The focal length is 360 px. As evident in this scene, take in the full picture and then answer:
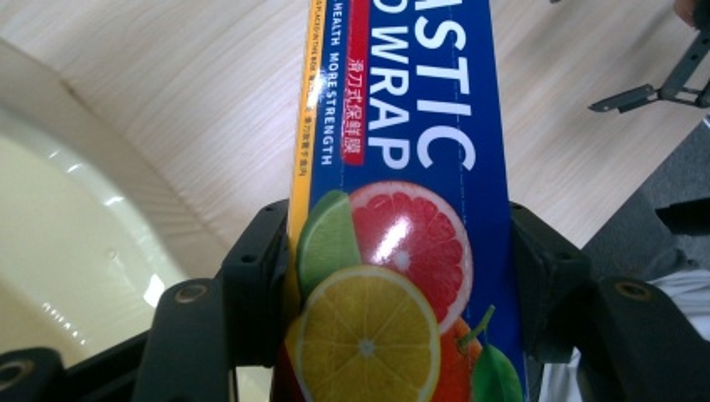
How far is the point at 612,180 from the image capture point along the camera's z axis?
1.169ft

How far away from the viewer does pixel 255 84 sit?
0.312 meters

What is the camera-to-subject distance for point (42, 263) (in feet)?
0.934

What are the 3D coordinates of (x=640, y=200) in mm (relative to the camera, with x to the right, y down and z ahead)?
(357, -1, 451)

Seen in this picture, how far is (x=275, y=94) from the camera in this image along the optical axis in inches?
12.38

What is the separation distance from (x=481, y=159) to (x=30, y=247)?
348 mm

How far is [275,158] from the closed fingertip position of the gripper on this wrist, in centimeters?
22.0

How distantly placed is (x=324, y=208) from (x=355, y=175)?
12 mm

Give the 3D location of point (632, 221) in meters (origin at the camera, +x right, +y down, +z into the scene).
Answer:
(0.342, 0.025, 0.446)

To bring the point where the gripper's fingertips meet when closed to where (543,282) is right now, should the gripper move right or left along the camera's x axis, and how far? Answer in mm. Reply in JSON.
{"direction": "right", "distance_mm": 29}

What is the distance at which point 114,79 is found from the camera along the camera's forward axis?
0.976 feet

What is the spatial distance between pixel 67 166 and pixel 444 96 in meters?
0.162

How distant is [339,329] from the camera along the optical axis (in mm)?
77

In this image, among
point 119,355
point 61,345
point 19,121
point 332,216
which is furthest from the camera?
point 61,345

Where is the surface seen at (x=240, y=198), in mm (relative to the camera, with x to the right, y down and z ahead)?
(-98, -2, 311)

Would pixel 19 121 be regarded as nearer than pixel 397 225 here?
No

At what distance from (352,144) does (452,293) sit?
43 millimetres

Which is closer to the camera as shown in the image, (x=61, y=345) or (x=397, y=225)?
(x=397, y=225)

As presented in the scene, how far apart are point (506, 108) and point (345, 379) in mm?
329

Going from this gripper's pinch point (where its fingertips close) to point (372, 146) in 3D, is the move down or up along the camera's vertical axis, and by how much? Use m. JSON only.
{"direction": "up", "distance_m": 0.021}

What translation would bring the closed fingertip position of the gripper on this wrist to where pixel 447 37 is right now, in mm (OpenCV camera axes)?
(20, -59, 1)

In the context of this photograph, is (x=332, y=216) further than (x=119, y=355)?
Yes

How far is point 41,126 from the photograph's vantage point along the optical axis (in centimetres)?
15.2

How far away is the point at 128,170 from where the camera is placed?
0.860 feet

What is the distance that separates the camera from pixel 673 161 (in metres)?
1.027

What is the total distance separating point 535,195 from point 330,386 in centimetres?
32.7

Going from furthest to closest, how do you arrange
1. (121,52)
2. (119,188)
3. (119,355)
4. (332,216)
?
(121,52), (119,188), (332,216), (119,355)
